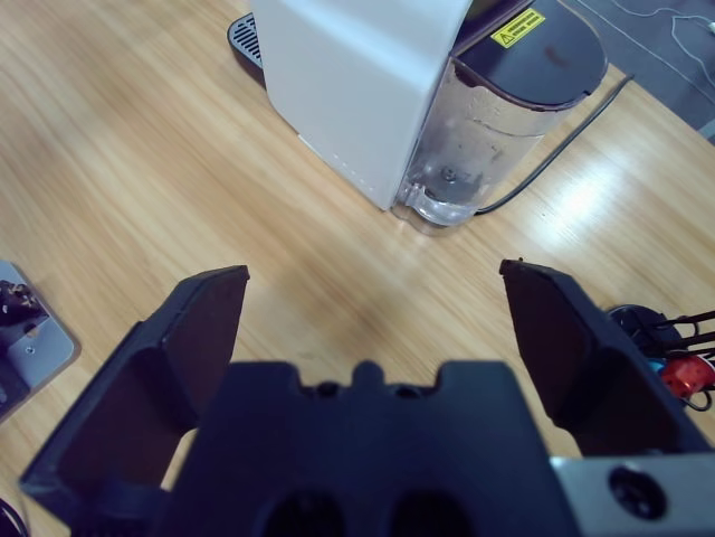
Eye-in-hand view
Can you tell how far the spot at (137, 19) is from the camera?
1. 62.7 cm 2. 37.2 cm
2. 37.2 cm

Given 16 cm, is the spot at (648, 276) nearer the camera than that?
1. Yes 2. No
2. No

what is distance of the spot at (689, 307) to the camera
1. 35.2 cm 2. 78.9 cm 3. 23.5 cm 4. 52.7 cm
1. 35.2 cm

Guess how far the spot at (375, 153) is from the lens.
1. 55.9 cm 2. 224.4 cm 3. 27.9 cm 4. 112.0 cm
3. 27.9 cm

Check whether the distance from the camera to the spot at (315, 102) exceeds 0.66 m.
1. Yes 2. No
2. No

